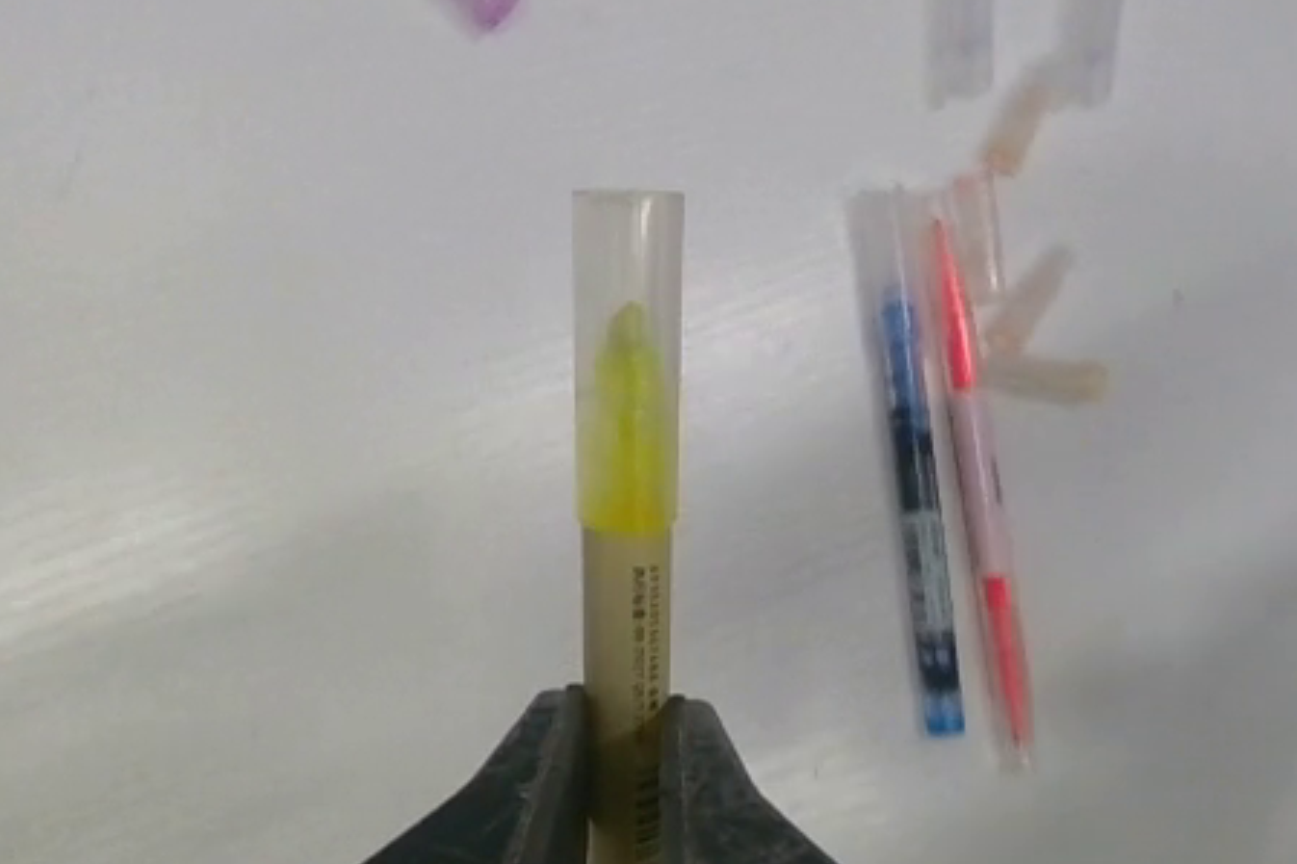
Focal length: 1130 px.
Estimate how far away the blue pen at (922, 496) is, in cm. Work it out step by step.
True size ≈ 14.0 cm
Endpoints: (878, 191), (957, 731)
Apparent size = sqrt((957 - 878)^2 + (731 - 191)^2) = 546 px
Depth = focal length * true size / apparent size = 1130 * 14.0 / 546 = 29.0 cm
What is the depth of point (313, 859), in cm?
25.4
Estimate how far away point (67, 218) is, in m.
0.240
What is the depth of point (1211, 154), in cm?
31.7
